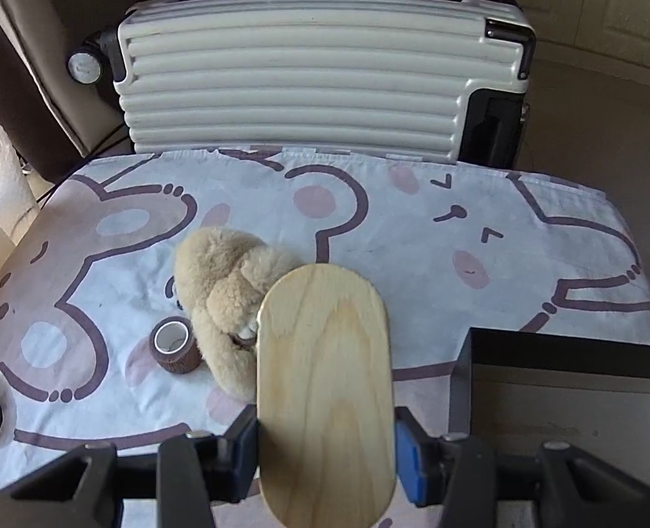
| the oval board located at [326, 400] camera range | 122 mm. |
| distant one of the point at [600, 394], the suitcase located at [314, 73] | The suitcase located at [314, 73]. |
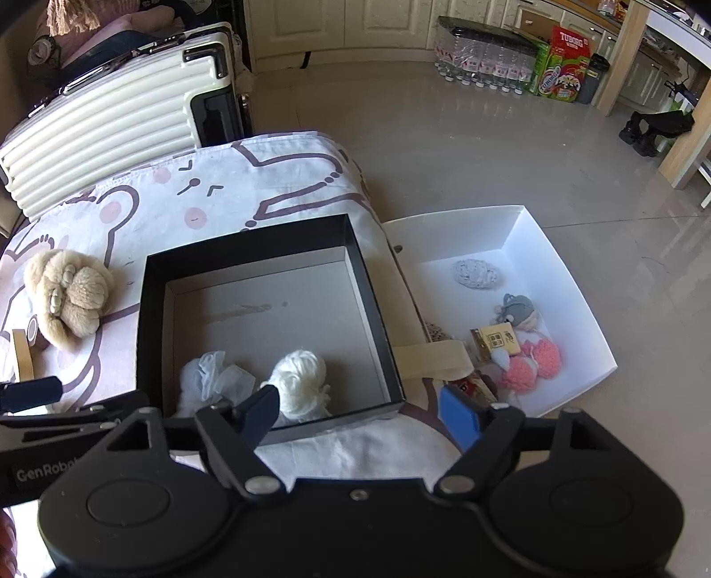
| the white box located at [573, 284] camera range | 419 mm. |
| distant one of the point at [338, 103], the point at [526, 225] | The point at [338, 103]. |
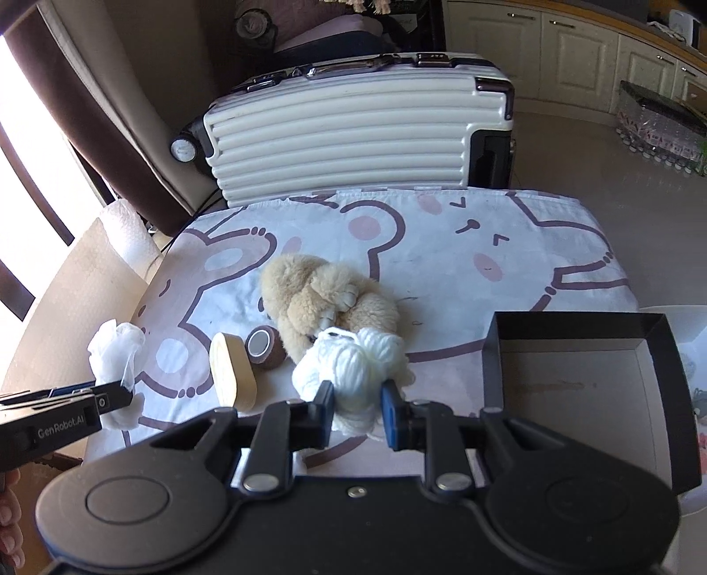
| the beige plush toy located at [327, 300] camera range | 295 mm. |
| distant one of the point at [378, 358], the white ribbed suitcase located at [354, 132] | The white ribbed suitcase located at [354, 132]. |
